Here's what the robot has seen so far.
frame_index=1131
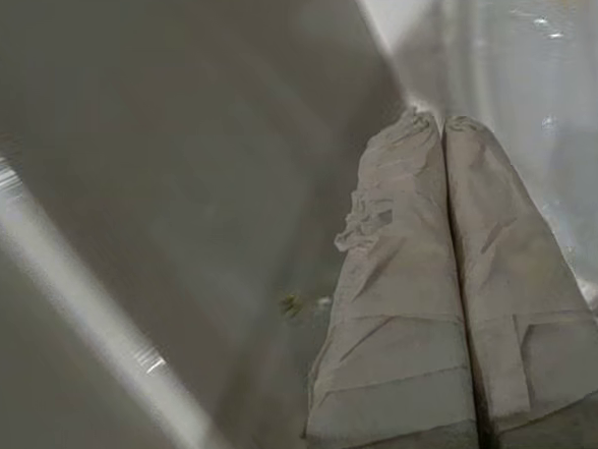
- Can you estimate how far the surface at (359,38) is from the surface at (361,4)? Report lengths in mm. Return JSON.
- {"result_mm": 11}
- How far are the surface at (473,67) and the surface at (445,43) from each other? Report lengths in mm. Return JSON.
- {"result_mm": 17}
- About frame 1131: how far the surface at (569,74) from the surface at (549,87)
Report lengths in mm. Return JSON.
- {"result_mm": 7}
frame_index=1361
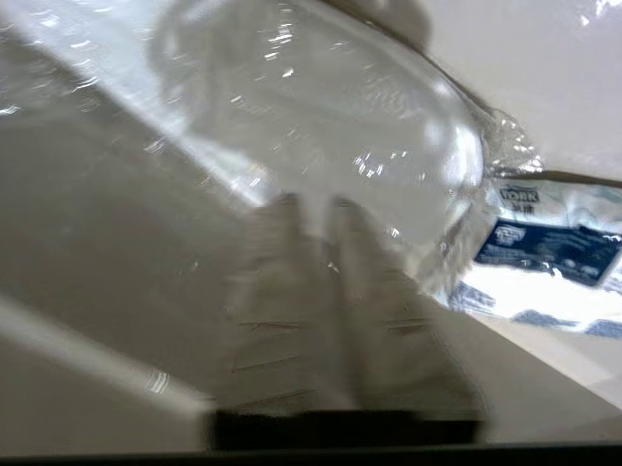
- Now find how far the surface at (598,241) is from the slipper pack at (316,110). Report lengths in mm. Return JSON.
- {"result_mm": 165}
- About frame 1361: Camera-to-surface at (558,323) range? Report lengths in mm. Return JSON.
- {"result_mm": 262}
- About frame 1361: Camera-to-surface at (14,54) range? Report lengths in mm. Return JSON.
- {"result_mm": 209}
